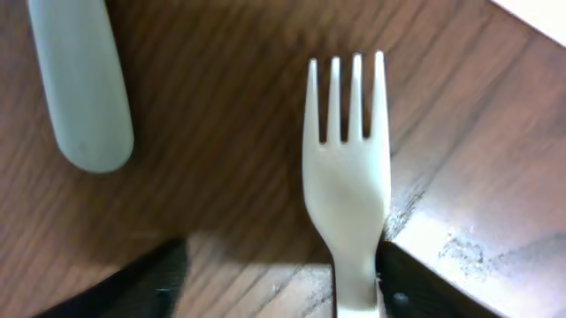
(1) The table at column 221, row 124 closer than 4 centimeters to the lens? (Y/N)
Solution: N
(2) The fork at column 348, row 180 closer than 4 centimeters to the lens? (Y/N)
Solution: N
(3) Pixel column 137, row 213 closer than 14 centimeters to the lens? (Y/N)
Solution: Y
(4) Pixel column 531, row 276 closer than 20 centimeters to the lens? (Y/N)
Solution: Y
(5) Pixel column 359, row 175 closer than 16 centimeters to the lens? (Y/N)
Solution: Y
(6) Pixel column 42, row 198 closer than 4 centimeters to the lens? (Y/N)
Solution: N
